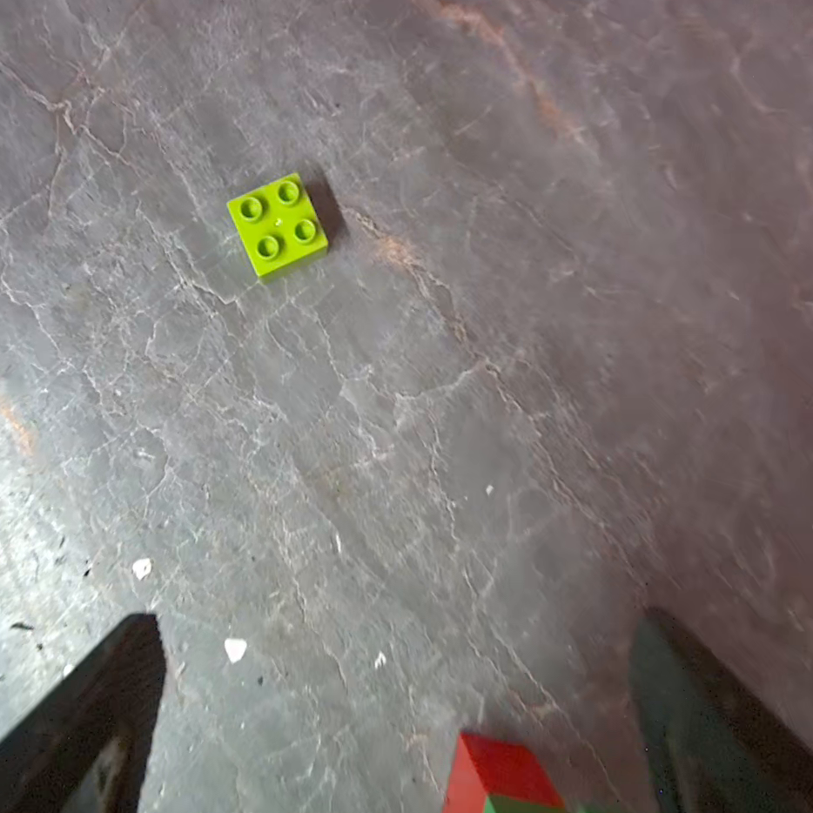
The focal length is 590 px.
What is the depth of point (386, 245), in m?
0.264
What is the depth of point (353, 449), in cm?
25.3
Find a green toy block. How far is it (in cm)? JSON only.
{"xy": [278, 228], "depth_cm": 24.1}
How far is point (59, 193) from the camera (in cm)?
24.7
